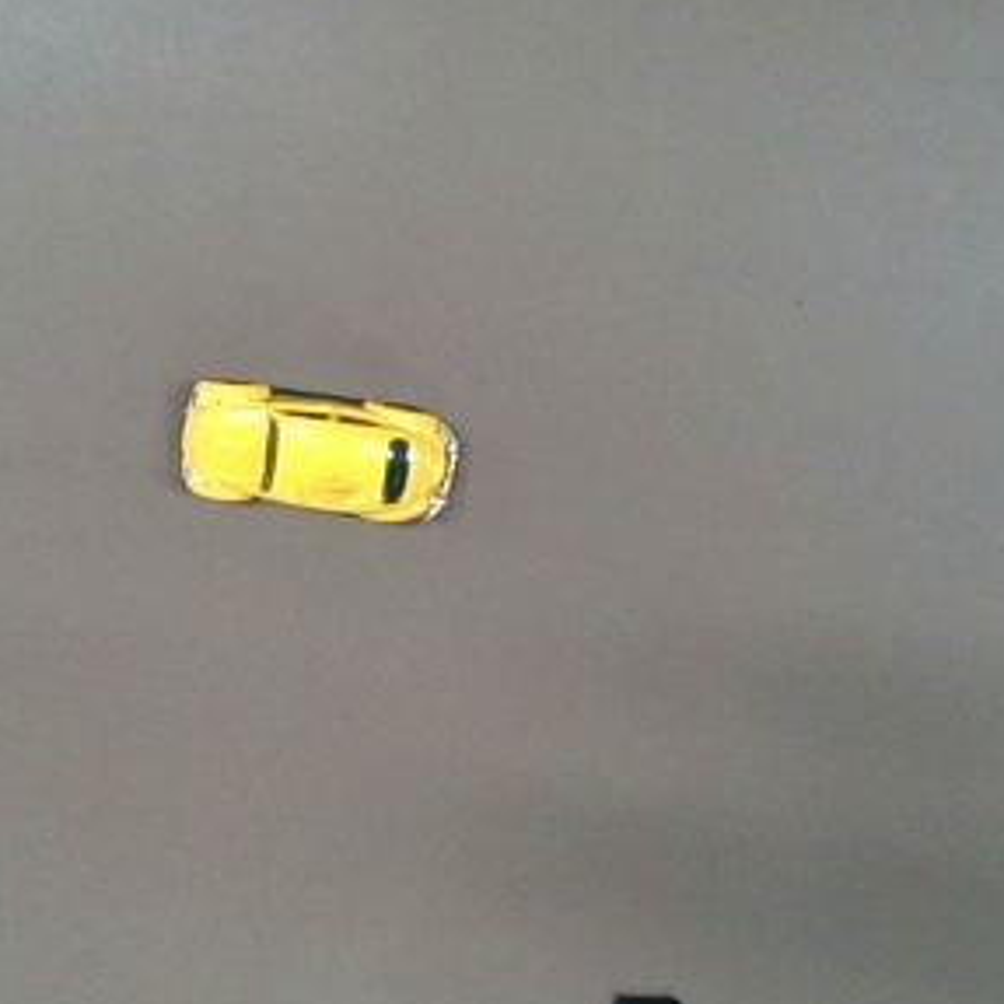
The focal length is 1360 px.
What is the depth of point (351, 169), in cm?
53.4
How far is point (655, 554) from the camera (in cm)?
55.7
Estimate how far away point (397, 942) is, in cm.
60.1
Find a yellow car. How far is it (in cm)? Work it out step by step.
Position in the image: (355, 456)
Opposite edges: (182, 434), (453, 470)
Size in pixels = √((453 − 182)² + (470 − 434)²) = 273 px
Actual size ≈ 10.7 cm
Depth = focal length × actual size / size in pixels = 1360 × 10.7 / 273 = 53.3 cm
